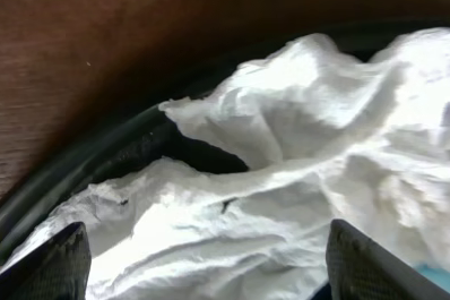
(1) how far is the napkin located at x=323, y=166 off the gripper centerline, left or right?
a. left 1.5 in b. right 1.5 in
Solution: b
(2) How much does the wrist need to advance for the fingertips to be even with the napkin located at x=323, y=166?
a. 1.2 in b. 1.8 in
Solution: a
